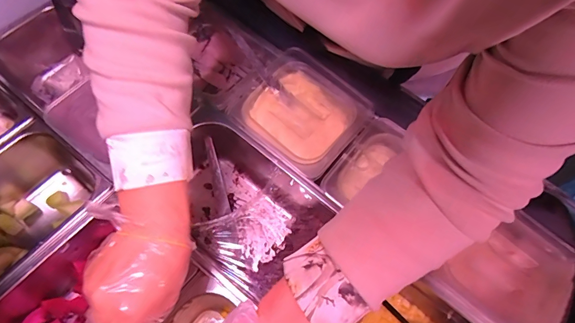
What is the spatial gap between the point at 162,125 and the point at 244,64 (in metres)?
0.403

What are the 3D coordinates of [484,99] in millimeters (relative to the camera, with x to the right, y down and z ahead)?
(141, -44, 262)

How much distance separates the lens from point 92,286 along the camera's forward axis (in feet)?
0.942

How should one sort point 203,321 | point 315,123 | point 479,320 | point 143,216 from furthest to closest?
point 315,123
point 203,321
point 479,320
point 143,216

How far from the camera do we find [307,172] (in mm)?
520

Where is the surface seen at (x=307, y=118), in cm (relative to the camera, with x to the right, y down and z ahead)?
(3.3, -6.9, 59.0)

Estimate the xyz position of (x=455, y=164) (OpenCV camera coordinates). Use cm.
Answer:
(13.7, 0.2, 29.9)

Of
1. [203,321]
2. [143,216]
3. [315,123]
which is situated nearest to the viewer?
[143,216]

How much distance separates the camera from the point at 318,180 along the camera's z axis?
520 millimetres

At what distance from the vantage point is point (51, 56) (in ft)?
2.163

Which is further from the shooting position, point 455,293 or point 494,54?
point 455,293

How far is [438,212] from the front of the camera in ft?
1.004

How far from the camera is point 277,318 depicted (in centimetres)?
32.5

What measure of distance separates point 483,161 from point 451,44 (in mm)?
96

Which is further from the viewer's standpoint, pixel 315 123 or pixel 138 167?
pixel 315 123

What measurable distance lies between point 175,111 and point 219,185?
0.267 metres

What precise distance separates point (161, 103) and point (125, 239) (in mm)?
122

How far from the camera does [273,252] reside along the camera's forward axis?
565 mm

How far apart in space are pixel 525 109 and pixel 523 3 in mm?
68

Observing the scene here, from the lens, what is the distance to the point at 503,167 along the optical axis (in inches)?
11.14

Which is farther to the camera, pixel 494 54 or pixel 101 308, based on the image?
pixel 101 308

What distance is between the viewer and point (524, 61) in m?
0.232

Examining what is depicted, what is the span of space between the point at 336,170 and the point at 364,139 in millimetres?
67
